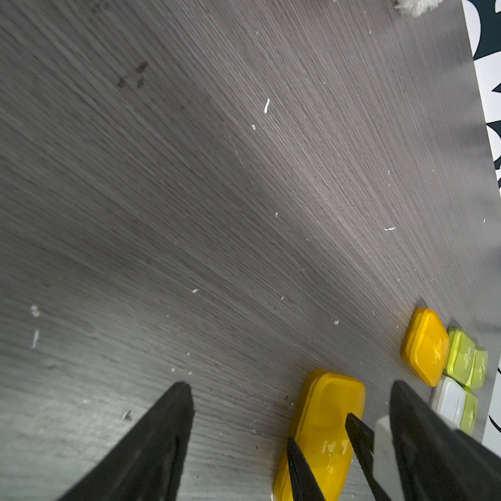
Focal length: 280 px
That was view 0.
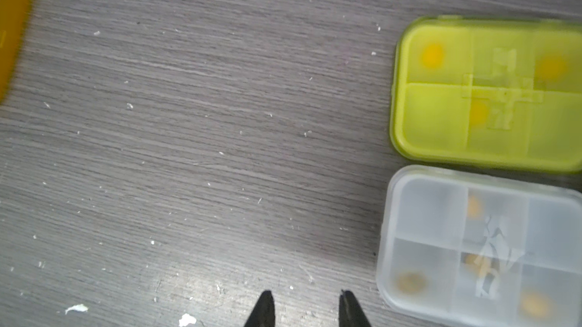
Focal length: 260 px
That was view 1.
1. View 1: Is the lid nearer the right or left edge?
right
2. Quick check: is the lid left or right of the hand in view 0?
right
